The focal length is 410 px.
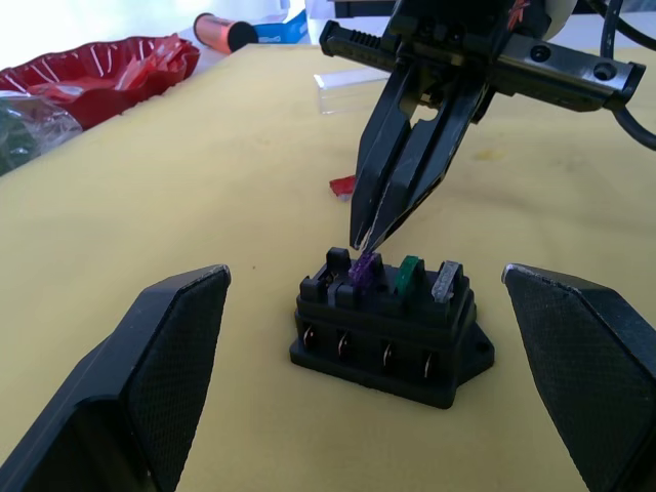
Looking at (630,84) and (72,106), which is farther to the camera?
(72,106)

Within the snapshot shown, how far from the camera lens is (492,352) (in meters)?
0.149

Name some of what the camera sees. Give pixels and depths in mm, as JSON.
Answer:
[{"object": "red fuse", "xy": [342, 185], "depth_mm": 254}, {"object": "fuse box", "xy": [388, 329], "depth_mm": 140}]

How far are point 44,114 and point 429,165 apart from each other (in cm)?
36.8

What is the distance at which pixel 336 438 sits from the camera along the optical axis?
0.137 metres

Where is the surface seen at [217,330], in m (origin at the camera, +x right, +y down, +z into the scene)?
(-0.025, 0.020, 0.094)

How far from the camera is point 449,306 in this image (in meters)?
0.137

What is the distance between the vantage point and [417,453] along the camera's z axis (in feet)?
0.426

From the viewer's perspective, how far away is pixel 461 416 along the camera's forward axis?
0.452 feet

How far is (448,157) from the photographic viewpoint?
14.4cm

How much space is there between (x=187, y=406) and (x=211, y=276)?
29mm

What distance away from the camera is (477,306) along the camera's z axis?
0.560ft

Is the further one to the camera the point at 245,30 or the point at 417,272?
the point at 245,30

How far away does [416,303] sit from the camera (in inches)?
5.48

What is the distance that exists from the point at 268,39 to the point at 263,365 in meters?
0.572

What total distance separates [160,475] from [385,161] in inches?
4.71

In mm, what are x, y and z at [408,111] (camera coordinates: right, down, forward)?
(32, -54, 161)

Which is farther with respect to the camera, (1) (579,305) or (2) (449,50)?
(2) (449,50)
